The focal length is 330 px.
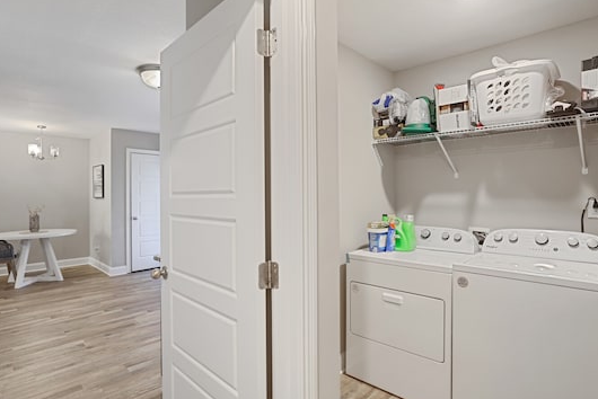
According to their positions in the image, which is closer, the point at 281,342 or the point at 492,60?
the point at 281,342

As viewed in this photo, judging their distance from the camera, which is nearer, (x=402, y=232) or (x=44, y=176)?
(x=402, y=232)

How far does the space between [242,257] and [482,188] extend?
196cm

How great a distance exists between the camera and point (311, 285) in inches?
40.4

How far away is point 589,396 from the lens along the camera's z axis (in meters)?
1.46

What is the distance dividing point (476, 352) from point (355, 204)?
1.15 m

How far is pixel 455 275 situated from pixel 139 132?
17.5ft

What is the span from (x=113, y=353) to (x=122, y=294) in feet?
5.71

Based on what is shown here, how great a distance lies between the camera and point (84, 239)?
236 inches

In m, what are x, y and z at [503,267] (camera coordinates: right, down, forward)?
(1.06, 0.35, 1.71)

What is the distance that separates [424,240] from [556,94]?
1.22 meters

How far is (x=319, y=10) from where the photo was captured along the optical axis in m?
1.06

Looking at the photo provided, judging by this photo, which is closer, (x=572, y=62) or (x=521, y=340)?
(x=521, y=340)

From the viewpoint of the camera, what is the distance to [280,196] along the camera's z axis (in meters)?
1.06

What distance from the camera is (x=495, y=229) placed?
7.54 ft

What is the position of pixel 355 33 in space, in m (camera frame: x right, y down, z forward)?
(0.38, -1.10, 2.20)

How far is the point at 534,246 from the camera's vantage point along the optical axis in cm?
202

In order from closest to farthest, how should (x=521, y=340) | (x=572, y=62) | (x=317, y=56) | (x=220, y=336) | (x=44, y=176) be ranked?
1. (x=317, y=56)
2. (x=220, y=336)
3. (x=521, y=340)
4. (x=572, y=62)
5. (x=44, y=176)

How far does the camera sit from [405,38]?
2.25 metres

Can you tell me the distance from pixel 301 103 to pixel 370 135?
5.42 feet

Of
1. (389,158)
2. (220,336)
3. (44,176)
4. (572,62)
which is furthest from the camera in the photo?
(44,176)

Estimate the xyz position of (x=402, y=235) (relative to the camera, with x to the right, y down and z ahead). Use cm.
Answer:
(74, 25, 237)

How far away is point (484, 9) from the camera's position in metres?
1.88
